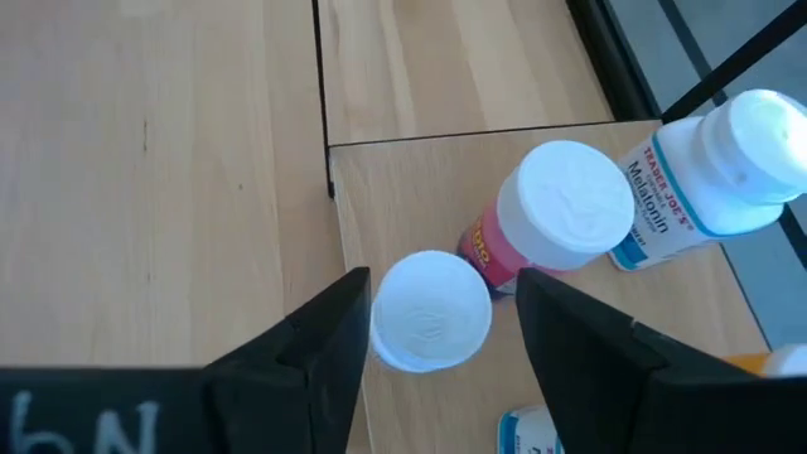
> Which way, leftward or rightward in the camera's view, must the white cap @ (564,206) be slid to knock into the white-capped medicine bottle @ (715,170)?
rightward
> Which way would a fan aimed from the white cap @ (564,206) at the white-capped medicine bottle @ (715,170) push the air, right or left as seen by the camera?
right
